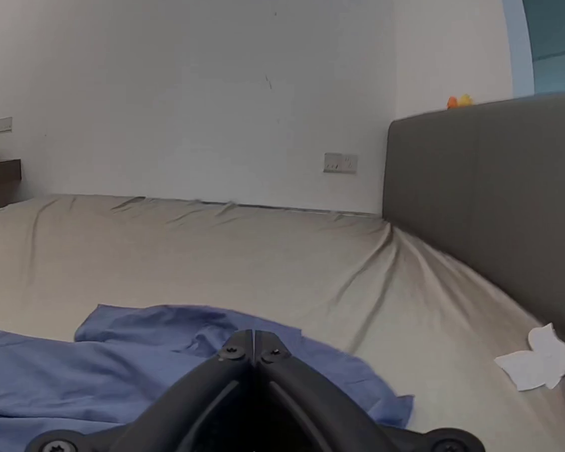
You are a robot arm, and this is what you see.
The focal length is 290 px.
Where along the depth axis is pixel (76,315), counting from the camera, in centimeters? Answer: Its depth is about 40.9 cm.
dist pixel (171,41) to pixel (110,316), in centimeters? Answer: Close to 141.0 cm.
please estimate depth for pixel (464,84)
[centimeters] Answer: 80.8 cm or so.
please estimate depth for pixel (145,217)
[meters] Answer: Somewhere near 1.077 m.
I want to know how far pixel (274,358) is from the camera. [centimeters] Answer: I'd say 8.8 cm.
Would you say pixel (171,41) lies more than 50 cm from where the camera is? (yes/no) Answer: Yes.
